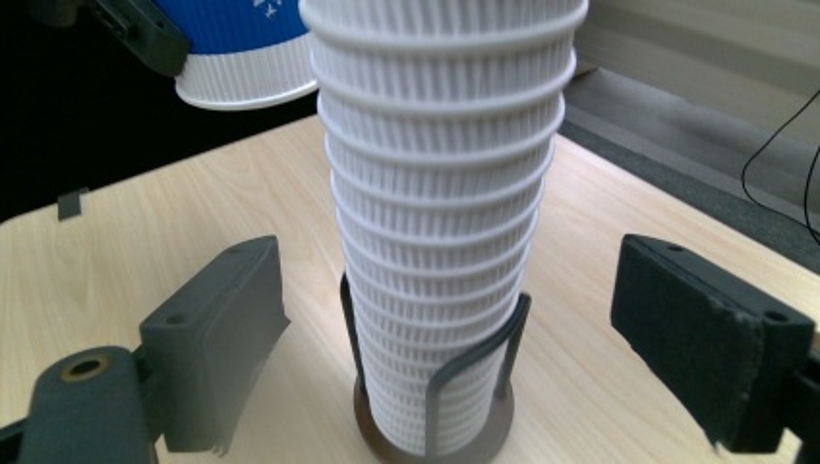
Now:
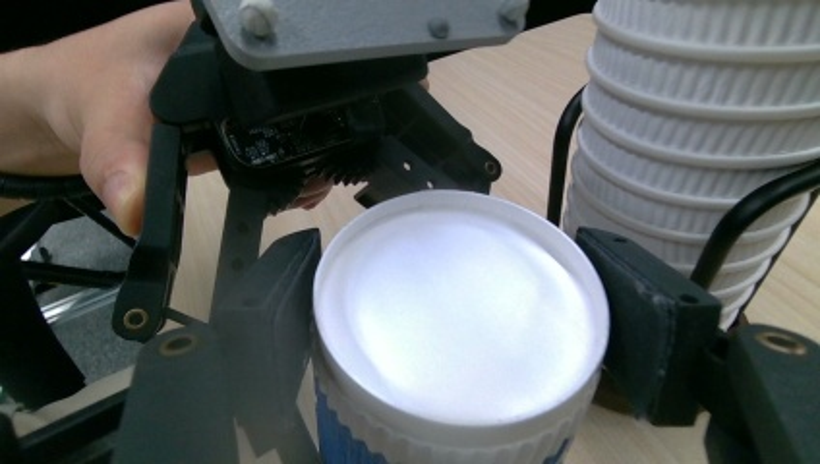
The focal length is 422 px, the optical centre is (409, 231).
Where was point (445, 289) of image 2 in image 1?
out of view
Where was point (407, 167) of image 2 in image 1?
hidden
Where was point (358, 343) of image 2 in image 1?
out of view
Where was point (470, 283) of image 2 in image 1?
out of view
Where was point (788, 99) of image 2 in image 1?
[446, 319]
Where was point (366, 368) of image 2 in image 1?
out of view
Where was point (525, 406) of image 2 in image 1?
out of view
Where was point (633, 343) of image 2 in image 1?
on the gripper
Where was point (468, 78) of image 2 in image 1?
hidden
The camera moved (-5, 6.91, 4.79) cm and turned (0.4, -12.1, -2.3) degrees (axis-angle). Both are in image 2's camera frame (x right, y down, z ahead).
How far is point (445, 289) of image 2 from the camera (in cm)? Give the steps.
Same point in image 1: out of view, so can't triangulate
Depth ≈ 7.6 cm
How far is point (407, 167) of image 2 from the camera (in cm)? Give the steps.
Same point in image 1: hidden, so can't triangulate
Depth ≈ 14.2 cm
